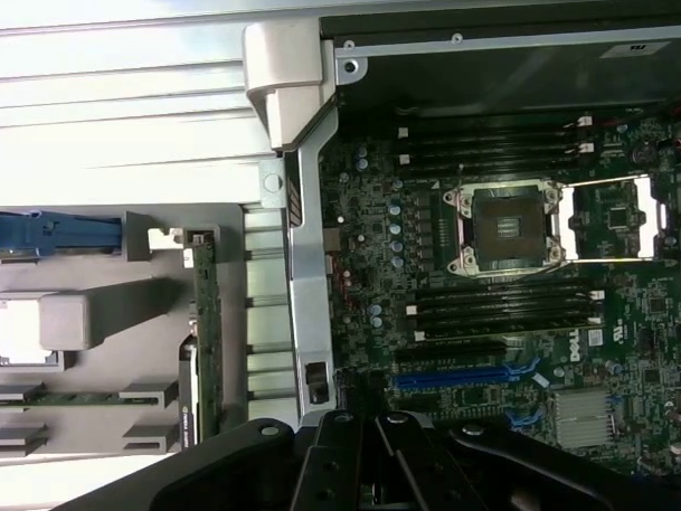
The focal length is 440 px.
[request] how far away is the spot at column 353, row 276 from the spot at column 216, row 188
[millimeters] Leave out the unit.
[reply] 137
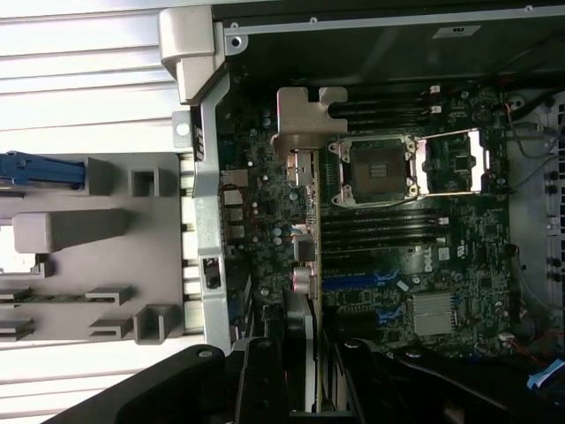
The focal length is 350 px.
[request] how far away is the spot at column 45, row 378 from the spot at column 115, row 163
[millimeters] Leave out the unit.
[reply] 261
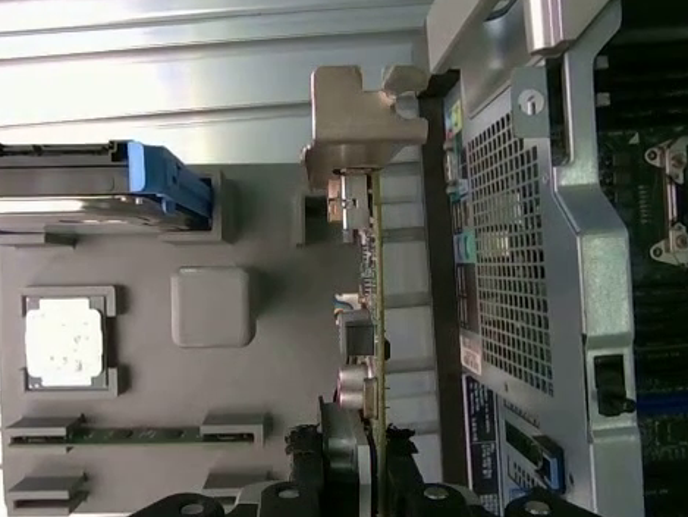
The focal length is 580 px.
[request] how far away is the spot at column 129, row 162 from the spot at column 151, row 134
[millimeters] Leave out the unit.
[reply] 175
